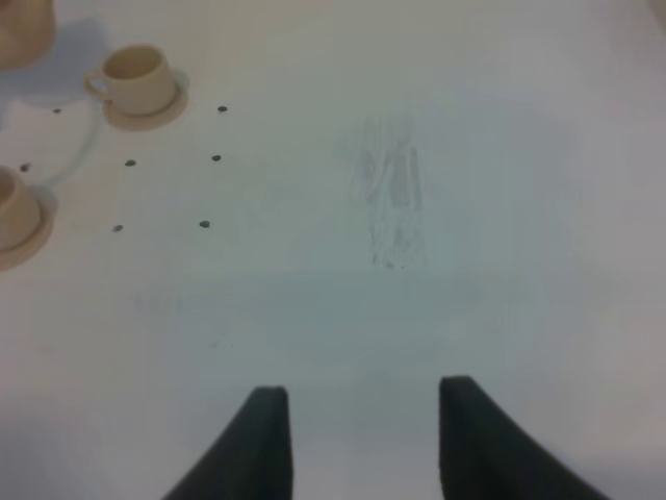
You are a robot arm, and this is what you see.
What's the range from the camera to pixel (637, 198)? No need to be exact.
around 42 cm
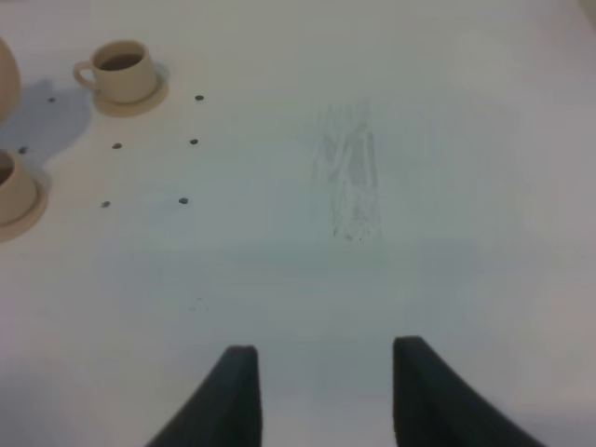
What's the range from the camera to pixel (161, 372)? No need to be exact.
around 35 cm
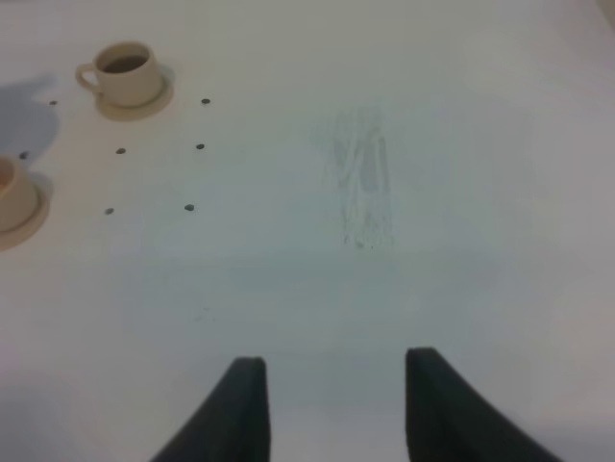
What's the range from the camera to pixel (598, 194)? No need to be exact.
around 41 cm
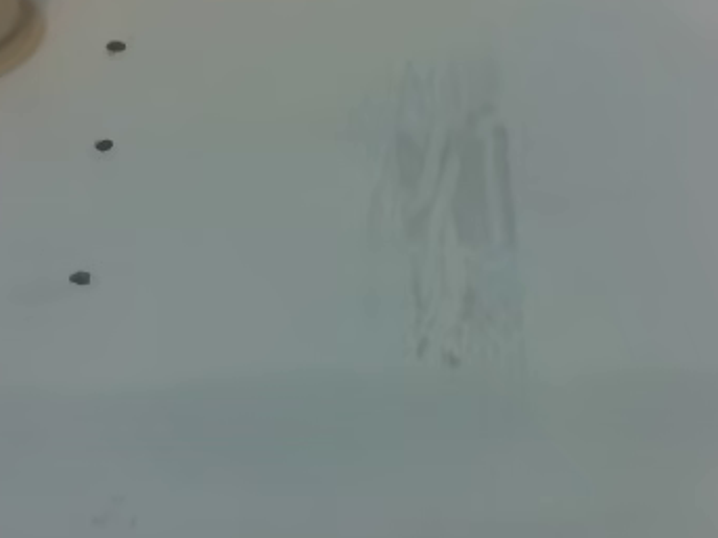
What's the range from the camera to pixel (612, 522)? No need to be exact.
around 36 cm
